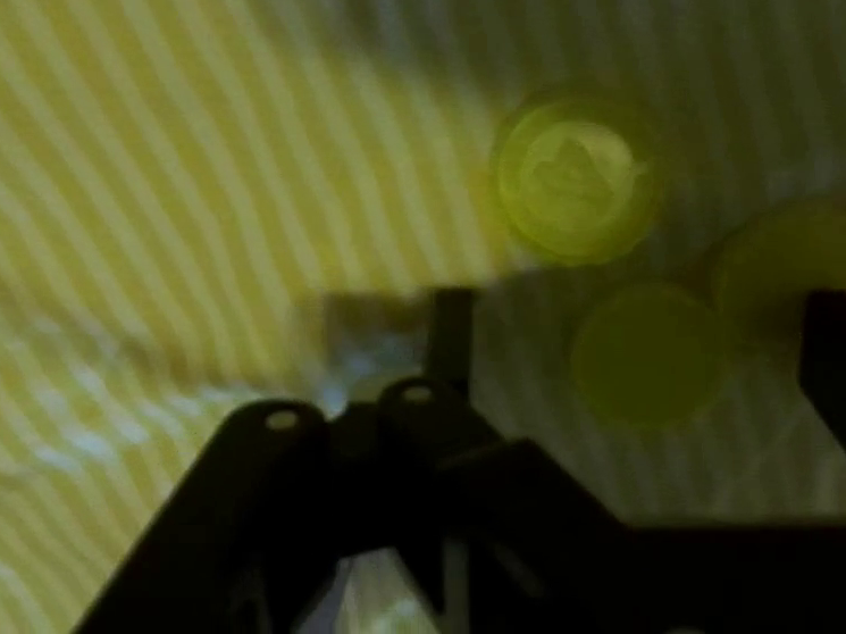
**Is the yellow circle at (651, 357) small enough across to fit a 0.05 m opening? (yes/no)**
yes

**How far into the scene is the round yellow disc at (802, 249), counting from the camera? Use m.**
roughly 0.153 m

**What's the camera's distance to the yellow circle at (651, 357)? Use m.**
roughly 0.163 m

